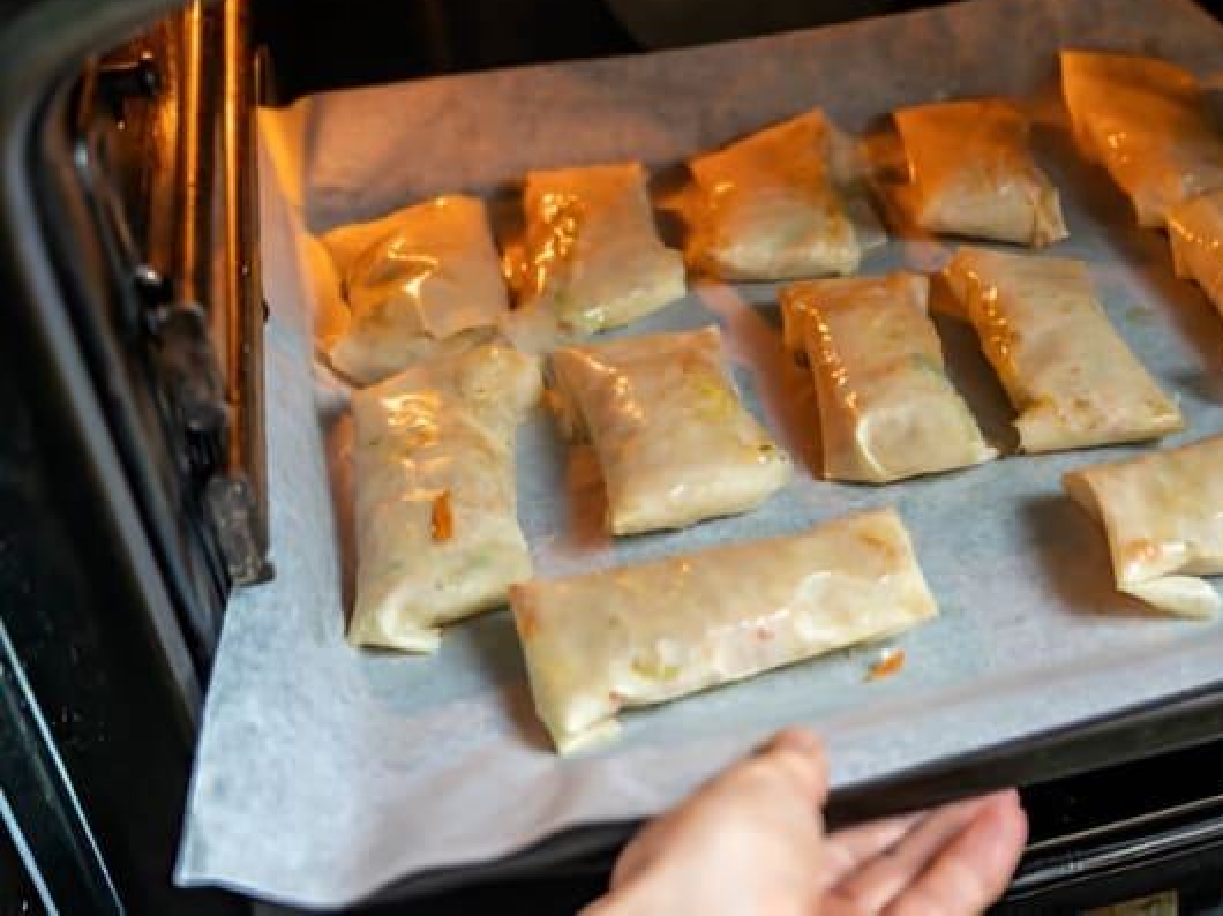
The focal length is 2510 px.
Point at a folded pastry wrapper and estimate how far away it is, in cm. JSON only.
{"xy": [714, 619], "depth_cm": 67.0}
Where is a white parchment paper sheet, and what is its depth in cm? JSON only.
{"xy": [986, 541], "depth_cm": 71.9}
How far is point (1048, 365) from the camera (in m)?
0.761
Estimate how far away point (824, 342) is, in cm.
77.5
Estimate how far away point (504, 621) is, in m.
0.697
